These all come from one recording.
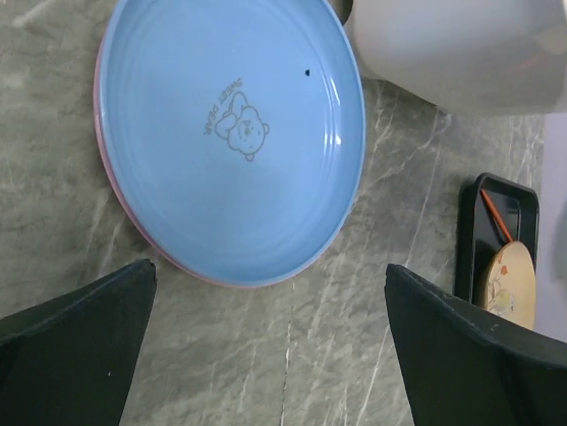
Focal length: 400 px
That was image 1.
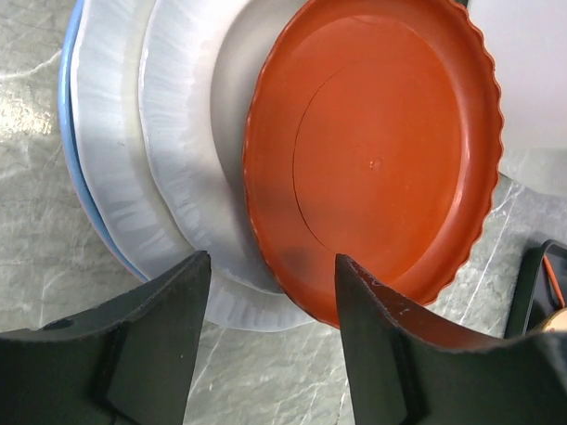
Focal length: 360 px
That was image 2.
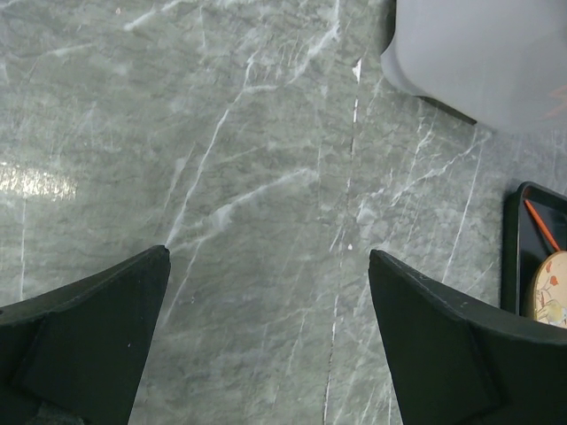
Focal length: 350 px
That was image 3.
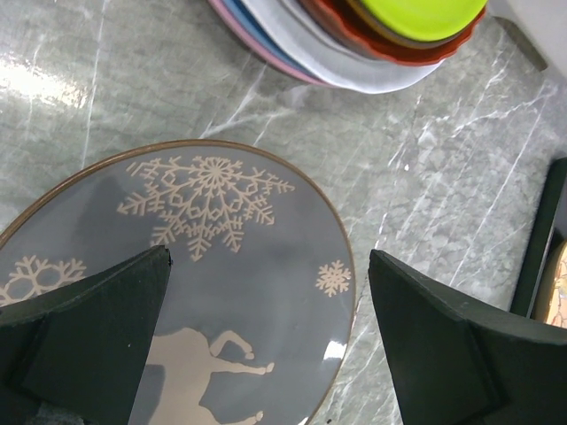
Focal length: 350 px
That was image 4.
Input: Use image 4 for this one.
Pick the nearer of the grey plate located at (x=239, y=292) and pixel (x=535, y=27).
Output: the grey plate located at (x=239, y=292)
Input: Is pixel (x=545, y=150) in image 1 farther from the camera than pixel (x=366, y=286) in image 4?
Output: yes
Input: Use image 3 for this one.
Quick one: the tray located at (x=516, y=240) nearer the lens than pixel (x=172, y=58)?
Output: no
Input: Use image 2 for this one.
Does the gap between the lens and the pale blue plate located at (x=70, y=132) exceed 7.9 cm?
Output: yes
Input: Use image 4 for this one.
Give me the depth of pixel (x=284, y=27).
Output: 15.4 cm
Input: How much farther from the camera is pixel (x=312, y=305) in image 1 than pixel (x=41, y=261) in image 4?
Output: 17.6 cm
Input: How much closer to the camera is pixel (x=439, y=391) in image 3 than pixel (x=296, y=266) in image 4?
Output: 14.2 cm
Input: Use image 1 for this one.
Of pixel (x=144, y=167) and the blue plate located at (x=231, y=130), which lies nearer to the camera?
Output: pixel (x=144, y=167)
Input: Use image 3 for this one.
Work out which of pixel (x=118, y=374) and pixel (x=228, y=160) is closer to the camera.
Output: pixel (x=118, y=374)
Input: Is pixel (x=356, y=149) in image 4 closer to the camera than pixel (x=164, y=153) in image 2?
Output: no
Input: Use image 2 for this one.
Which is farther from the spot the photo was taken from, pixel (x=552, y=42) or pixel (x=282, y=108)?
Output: pixel (x=552, y=42)
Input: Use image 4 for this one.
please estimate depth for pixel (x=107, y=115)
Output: 16.5 cm
